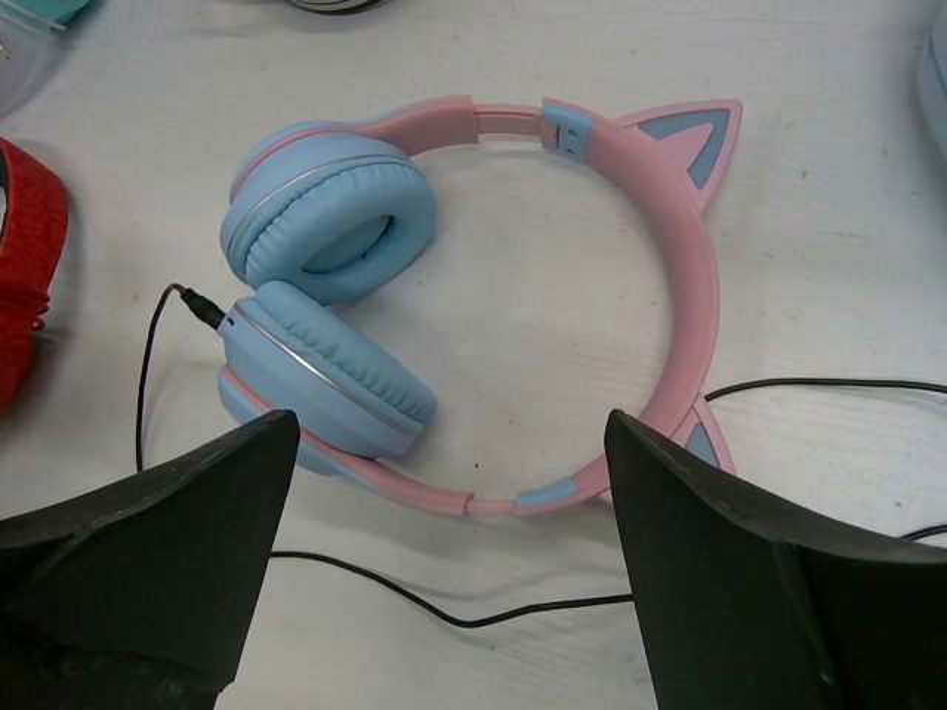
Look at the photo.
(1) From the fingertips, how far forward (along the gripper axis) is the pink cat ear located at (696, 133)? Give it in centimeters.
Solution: Still 14.0 centimeters.
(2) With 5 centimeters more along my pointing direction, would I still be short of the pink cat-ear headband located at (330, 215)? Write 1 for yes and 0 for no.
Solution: 1
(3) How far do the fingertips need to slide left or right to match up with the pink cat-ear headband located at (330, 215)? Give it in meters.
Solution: Roughly 0.048 meters to the left for the pink cat-ear headband located at (330, 215).
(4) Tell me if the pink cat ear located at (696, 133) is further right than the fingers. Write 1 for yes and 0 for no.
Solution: 1
